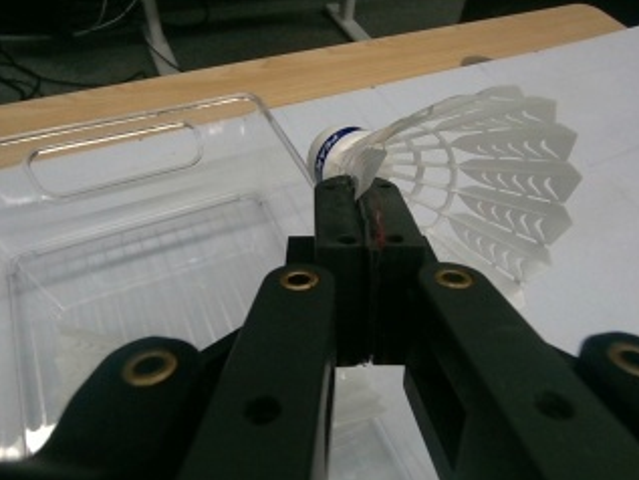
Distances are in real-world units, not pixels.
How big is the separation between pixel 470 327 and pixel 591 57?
20.03 inches

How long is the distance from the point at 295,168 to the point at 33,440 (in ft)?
0.568

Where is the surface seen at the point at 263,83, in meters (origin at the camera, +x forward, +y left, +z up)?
(0.403, 0.052, 0.144)

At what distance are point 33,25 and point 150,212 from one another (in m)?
1.559

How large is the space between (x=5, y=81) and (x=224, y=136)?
1389 mm

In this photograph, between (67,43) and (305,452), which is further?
(67,43)

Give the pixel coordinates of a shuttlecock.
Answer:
(466, 190)

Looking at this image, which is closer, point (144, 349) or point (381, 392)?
point (144, 349)

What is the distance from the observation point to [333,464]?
20.3 centimetres

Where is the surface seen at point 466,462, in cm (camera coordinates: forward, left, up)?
(6.2, -2.1, -3.2)

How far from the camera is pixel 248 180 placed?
30.5 centimetres

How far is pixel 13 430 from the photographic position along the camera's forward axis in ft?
0.656

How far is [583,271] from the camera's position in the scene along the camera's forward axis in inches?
11.19

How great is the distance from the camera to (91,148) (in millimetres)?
311

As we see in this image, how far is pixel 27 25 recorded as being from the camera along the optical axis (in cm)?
141.8

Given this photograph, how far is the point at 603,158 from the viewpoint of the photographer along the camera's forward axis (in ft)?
1.166

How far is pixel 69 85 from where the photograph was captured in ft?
4.403

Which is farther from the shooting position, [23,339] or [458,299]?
[23,339]
